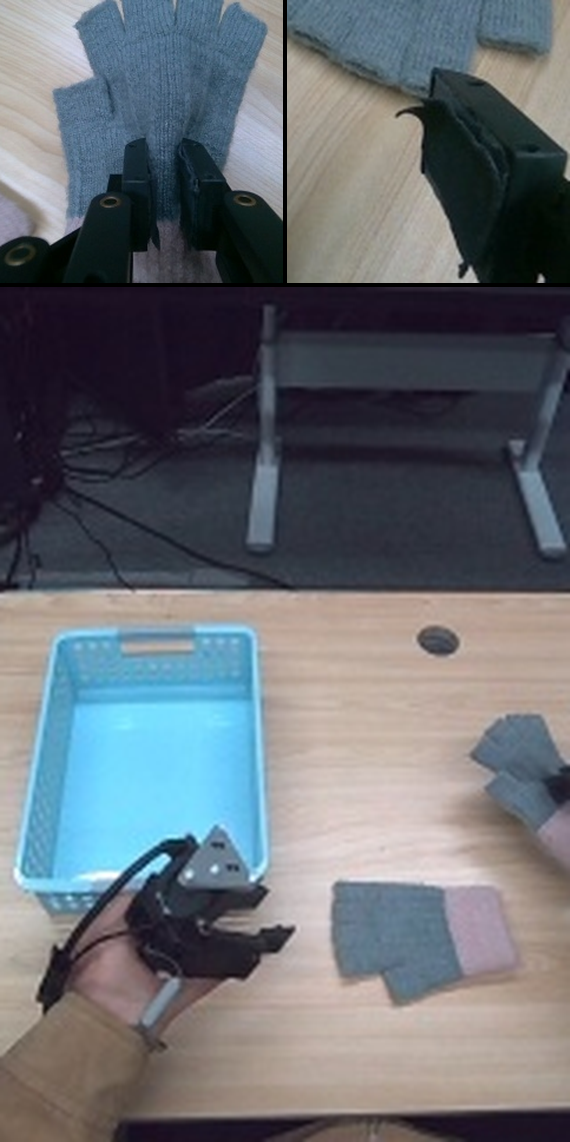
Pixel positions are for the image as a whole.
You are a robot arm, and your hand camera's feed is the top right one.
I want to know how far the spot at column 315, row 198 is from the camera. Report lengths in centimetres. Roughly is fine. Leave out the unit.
16
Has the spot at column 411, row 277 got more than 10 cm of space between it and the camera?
Yes
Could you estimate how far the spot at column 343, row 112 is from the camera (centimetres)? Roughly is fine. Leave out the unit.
18
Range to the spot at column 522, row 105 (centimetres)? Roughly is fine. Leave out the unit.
21
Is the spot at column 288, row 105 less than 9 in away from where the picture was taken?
Yes
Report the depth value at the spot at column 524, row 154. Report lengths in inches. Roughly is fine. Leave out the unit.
3
